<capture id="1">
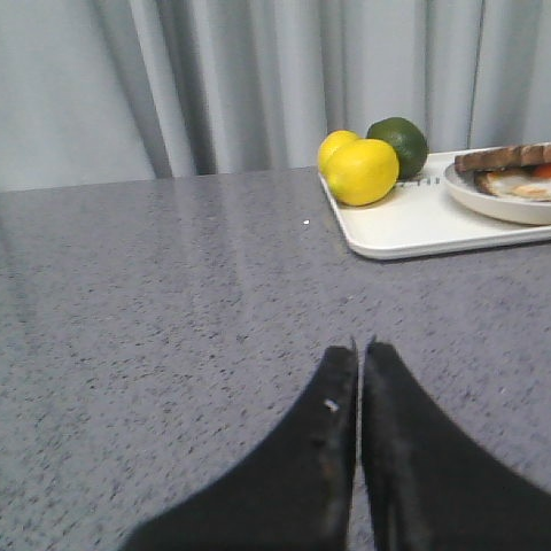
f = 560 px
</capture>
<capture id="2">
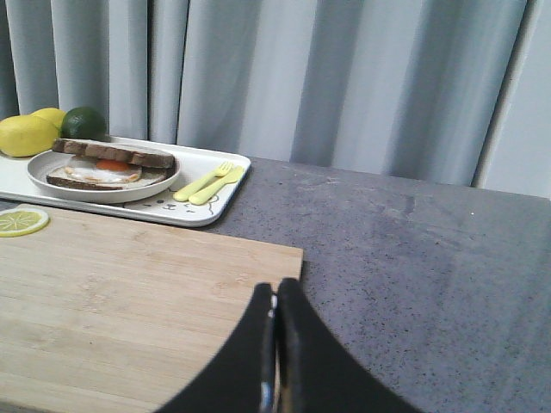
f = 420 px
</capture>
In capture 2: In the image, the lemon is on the left.
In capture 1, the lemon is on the right.
